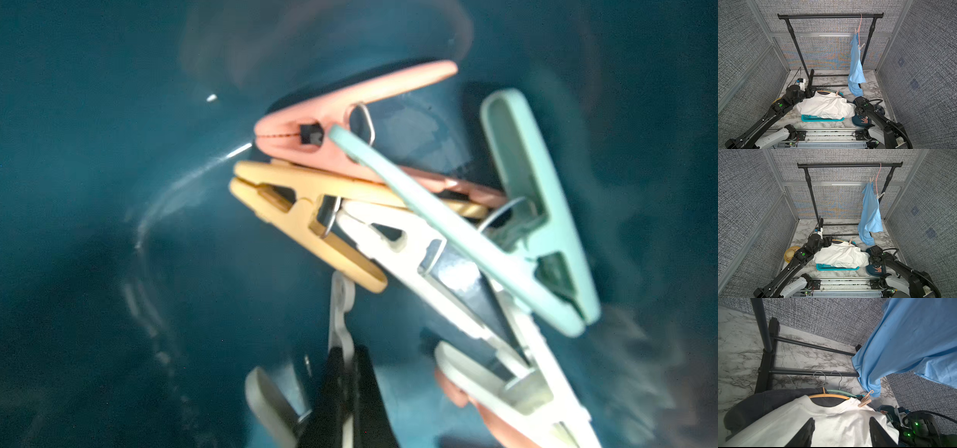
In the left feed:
Estimate the camera's range to point [76, 94].
The camera is 0.051m from point [76, 94].
Estimate the camera's range to the pale grey-white clothespin at [340, 303].
The camera is 0.094m from the pale grey-white clothespin at [340, 303].
Estimate the camera's range to point [206, 102].
The camera is 0.071m from point [206, 102].
Estimate the camera's range to point [103, 324].
The camera is 0.084m from point [103, 324].
Estimate the camera's range to point [473, 78].
The camera is 0.072m from point [473, 78].
Estimate the camera's range to point [359, 373].
The camera is 0.079m from point [359, 373].
From where this photo was taken, how far away is point [289, 268]?
0.094m.
